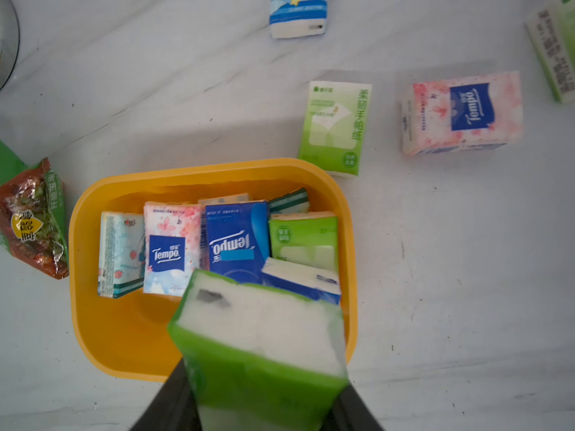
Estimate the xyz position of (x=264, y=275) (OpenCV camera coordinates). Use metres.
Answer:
(-0.017, 0.039, 0.166)

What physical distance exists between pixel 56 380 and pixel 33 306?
0.298 feet

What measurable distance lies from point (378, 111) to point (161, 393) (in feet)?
0.836

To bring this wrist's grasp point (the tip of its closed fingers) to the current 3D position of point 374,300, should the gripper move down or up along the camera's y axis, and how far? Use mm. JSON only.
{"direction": "down", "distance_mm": 24}

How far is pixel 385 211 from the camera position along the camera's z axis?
0.788 feet

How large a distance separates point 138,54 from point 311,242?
11.13 inches

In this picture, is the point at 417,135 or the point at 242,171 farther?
the point at 417,135

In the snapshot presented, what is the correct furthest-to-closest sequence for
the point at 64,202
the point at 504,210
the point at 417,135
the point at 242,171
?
the point at 64,202 > the point at 504,210 > the point at 417,135 > the point at 242,171

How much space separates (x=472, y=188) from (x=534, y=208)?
48mm

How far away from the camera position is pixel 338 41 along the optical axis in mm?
245

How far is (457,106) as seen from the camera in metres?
0.210

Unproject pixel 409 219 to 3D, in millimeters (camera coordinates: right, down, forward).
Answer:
(110, 4, 239)

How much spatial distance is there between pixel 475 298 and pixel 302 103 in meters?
0.229

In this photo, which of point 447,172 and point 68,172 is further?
point 68,172

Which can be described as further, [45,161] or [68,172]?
[68,172]

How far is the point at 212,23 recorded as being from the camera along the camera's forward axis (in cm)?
25.5

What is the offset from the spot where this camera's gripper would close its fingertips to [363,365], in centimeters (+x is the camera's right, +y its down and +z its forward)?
(8.2, 8.3, 14.6)

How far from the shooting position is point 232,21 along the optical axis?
25.3cm

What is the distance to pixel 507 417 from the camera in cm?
23.2

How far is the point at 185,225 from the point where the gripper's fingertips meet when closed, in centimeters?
13.2

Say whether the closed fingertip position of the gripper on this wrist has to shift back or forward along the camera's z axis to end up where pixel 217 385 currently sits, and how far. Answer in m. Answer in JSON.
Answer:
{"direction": "back", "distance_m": 0.035}

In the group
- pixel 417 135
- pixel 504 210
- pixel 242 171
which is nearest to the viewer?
pixel 242 171

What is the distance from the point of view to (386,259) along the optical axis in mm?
240

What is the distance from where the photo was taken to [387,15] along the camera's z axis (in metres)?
0.241

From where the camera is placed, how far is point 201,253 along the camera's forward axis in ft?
0.652

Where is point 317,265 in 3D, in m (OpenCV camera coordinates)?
(0.021, 0.035, 0.184)

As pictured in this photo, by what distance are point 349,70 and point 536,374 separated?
29.7 centimetres
